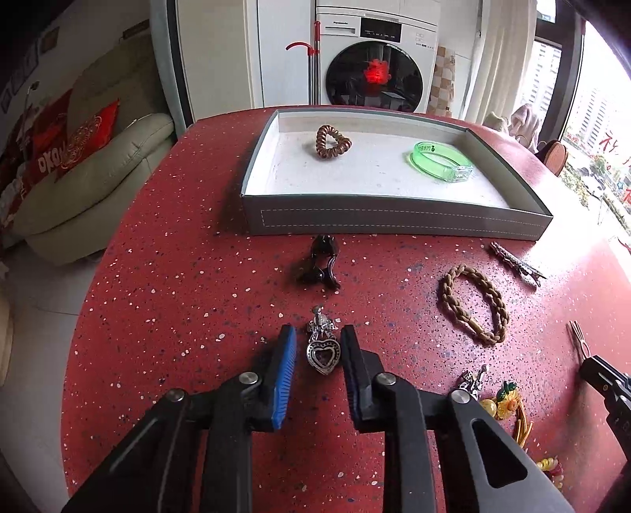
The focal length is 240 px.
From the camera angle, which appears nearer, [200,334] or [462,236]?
[200,334]

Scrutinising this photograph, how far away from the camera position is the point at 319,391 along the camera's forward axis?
0.371ft

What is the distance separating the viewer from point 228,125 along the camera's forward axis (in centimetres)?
34.1

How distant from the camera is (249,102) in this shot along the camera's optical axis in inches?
29.48

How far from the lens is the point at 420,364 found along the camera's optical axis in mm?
120

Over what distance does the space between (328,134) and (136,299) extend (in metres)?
0.29

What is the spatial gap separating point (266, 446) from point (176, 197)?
0.24 m

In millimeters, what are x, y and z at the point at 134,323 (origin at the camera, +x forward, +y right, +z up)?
(133, -130, -38)

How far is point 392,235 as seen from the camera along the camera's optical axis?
17.8cm

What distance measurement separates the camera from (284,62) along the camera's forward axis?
32.75 inches

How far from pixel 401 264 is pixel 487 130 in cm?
52.7

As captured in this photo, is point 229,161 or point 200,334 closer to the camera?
point 200,334

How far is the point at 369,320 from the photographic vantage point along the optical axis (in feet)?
0.45

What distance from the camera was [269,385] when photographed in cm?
7.6

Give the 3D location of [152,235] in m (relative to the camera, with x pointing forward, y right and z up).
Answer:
(0.184, -0.151, 0.031)

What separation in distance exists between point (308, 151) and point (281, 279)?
173 mm

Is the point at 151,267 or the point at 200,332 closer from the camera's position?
the point at 200,332
